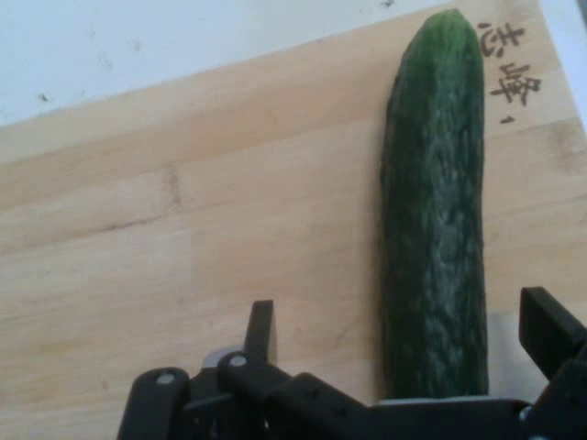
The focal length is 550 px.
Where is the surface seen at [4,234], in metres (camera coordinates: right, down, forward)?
(-0.141, 0.007, 0.273)

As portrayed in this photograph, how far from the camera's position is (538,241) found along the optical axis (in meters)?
0.223

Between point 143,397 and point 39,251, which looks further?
point 39,251

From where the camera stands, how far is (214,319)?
9.48 inches

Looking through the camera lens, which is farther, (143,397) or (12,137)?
(12,137)

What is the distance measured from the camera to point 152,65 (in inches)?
11.31

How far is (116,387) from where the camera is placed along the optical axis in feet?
0.793

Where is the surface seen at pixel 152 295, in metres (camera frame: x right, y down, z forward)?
(-0.063, 0.034, 0.249)

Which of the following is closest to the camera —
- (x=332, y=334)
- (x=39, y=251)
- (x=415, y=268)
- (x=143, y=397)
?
(x=143, y=397)

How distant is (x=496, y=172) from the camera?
0.234 meters

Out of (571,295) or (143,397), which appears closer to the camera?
(143,397)

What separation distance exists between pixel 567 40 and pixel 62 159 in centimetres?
24.3

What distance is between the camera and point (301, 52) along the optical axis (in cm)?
26.8

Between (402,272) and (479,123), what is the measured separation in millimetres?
68

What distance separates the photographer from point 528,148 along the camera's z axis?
234mm

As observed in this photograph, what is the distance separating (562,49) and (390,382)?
0.541ft

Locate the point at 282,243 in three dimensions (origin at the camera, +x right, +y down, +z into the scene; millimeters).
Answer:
(-5, 11, 244)

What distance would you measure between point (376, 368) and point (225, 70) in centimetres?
15.8

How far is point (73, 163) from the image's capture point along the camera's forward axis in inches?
10.87

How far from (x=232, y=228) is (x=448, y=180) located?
9.9cm

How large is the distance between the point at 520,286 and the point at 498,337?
2.2cm

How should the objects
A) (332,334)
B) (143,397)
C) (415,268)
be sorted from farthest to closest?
(332,334) → (415,268) → (143,397)

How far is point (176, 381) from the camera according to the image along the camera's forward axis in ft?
0.385
